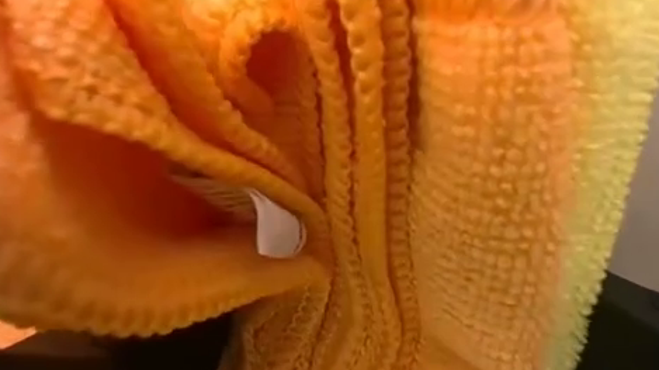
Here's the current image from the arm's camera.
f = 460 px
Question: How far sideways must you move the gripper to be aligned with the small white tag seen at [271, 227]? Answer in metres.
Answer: left by 0.021 m

